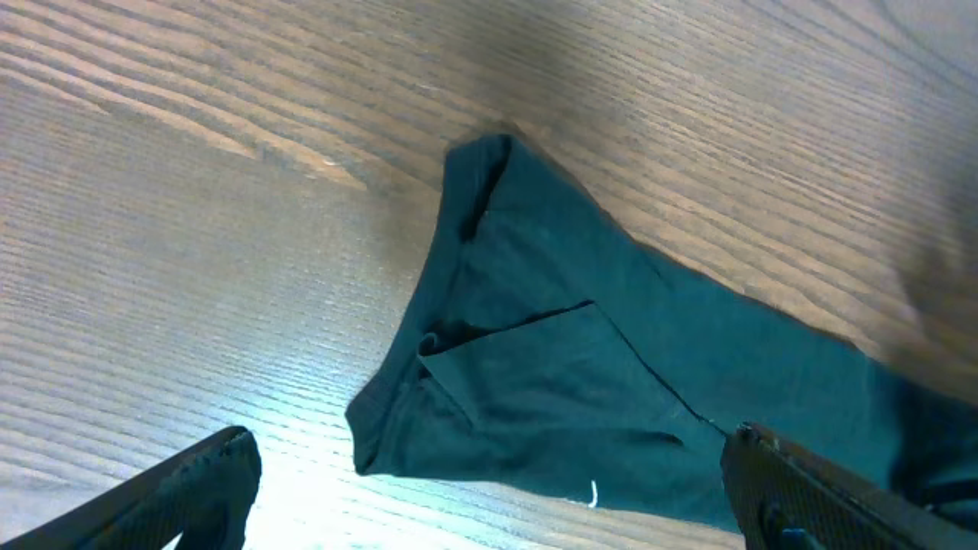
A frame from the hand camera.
Right now, the dark garment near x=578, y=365 is 20.4 cm from the gripper tips.
